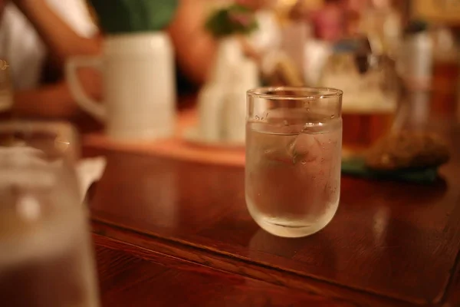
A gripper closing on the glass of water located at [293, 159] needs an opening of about 6 cm.
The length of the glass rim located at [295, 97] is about 7 cm.
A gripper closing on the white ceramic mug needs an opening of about 12 cm.
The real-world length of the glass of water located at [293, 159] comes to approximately 10 cm.
